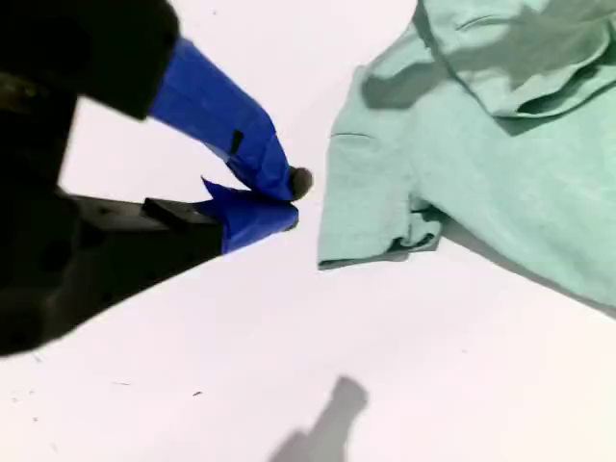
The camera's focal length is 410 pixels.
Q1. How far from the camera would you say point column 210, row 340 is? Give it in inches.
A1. Estimated at 7.8 inches.

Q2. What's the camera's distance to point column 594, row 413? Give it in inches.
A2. About 5.0 inches.

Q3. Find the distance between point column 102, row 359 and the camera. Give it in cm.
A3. 22.1 centimetres.

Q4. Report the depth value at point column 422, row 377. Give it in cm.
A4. Around 15.2 centimetres.

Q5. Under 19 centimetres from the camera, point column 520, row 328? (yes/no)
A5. yes

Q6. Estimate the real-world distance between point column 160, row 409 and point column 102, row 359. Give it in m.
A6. Just about 0.053 metres.

